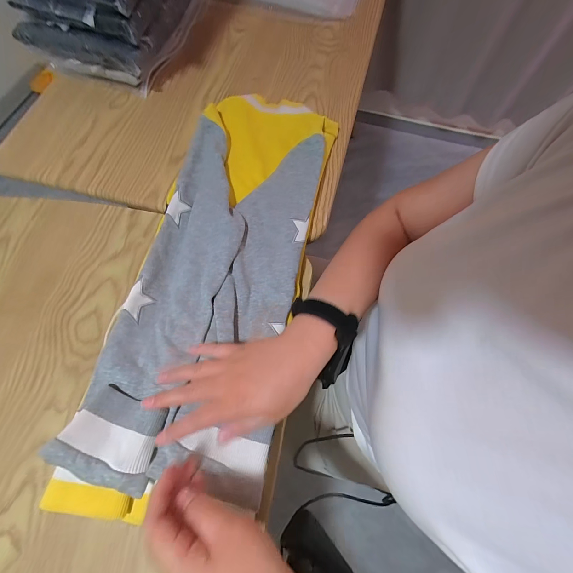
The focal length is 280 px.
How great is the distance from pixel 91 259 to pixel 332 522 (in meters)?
1.01

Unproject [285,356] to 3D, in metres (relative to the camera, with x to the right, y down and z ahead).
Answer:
(-0.001, 0.066, 0.263)

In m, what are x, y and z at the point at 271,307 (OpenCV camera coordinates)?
(-0.020, 0.028, 0.357)

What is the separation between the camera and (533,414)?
152 millimetres

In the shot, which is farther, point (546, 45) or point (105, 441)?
point (546, 45)

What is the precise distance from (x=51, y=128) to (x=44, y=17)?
16.7 centimetres

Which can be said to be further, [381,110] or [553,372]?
[381,110]

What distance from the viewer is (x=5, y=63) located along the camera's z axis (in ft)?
3.24

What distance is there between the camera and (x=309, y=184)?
1.336ft

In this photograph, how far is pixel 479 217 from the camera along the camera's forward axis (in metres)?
0.22

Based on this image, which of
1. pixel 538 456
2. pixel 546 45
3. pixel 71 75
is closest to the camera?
pixel 538 456

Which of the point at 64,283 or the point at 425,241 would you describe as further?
the point at 64,283

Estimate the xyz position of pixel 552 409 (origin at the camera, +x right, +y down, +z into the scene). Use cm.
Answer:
(14.1, 6.5, 14.7)

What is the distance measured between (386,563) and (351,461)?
2.312 ft

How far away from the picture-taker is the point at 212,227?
0.37 metres

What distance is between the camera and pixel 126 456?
27.6 cm

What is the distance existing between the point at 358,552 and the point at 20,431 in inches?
38.68

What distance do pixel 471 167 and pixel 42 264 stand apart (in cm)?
56.4

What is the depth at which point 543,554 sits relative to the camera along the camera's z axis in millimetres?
141

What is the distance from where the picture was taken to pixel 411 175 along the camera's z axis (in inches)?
57.68

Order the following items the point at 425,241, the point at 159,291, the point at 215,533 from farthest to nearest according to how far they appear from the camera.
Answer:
the point at 159,291 > the point at 425,241 > the point at 215,533

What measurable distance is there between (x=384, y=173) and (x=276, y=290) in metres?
1.38

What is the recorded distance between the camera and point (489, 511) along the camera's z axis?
0.525 ft
